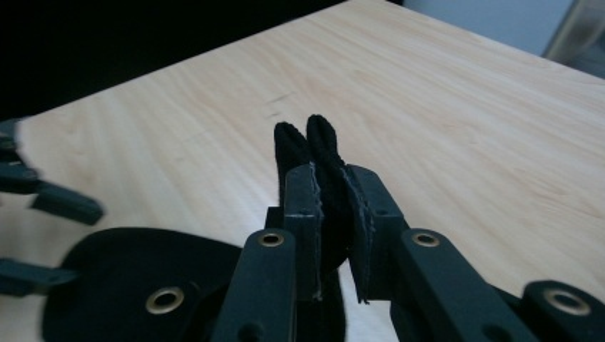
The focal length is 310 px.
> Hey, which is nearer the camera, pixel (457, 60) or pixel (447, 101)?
pixel (447, 101)
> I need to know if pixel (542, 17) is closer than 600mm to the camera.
No.
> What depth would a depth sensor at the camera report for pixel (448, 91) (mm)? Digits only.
323
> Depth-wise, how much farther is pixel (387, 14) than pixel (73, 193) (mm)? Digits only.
249
